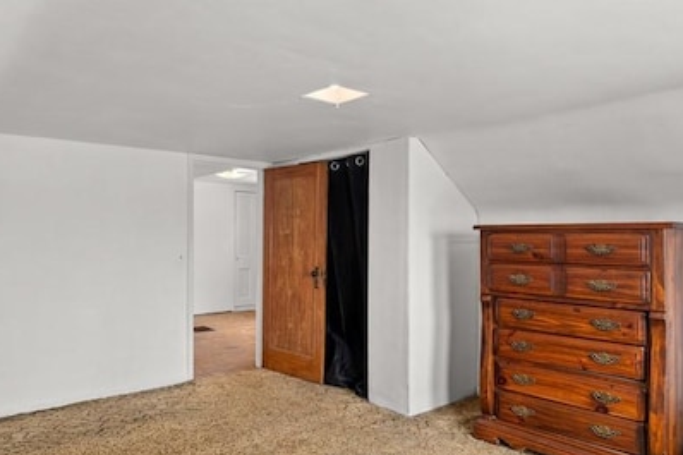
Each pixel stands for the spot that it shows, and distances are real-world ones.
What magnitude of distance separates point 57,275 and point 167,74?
2.24 metres

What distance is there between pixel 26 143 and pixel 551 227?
3594 mm

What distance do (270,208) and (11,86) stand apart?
112 inches

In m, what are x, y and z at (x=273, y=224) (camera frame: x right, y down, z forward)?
(-0.67, -0.03, 5.07)

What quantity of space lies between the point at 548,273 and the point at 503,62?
4.59ft

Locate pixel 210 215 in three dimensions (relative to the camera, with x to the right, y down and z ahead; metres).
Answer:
(-2.17, -0.19, 8.53)

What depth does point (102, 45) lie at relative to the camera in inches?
79.0

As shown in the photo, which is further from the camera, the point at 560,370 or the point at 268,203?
the point at 268,203

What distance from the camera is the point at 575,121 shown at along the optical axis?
315cm

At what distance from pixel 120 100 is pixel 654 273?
9.63 feet

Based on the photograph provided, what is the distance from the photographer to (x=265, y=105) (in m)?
2.96

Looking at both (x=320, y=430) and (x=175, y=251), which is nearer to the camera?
(x=320, y=430)

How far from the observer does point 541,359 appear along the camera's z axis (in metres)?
3.24

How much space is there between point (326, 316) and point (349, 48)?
114 inches

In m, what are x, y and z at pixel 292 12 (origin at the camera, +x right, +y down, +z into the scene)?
(-0.17, -0.71, 1.78)

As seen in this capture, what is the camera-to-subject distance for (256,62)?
2.26 m

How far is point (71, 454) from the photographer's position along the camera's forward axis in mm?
2966

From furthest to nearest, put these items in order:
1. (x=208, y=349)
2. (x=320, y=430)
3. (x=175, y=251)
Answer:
(x=208, y=349) > (x=175, y=251) > (x=320, y=430)

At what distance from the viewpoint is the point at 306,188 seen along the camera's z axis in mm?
4769

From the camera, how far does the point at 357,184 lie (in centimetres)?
439

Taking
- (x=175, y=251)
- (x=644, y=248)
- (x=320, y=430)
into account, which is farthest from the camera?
(x=175, y=251)

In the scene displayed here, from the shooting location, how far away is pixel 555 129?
328 centimetres

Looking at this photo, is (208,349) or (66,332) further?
(208,349)
